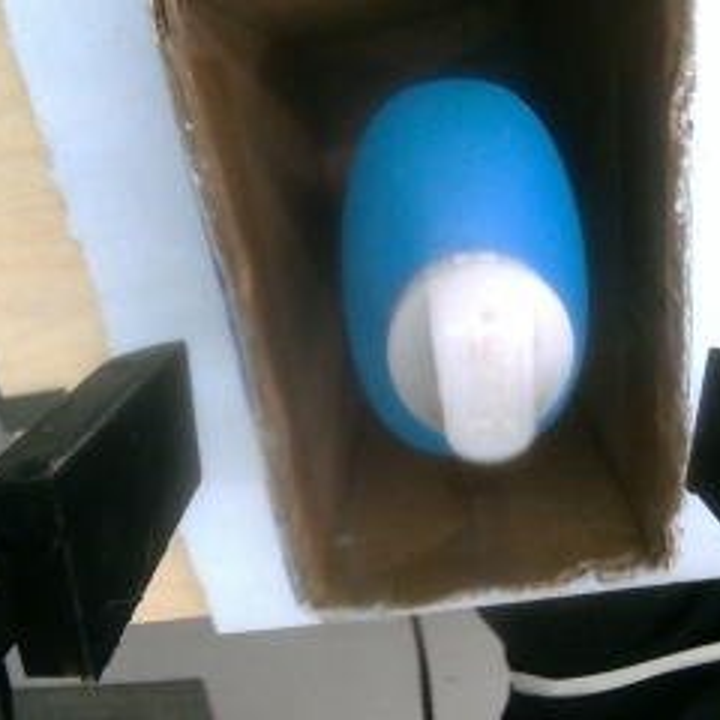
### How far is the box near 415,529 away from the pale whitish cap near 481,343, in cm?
10.2 cm

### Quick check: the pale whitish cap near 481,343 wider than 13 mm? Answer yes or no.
Yes

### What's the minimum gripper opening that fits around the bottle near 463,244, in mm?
48 mm

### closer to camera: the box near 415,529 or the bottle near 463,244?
The bottle

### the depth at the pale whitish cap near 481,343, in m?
0.105 m

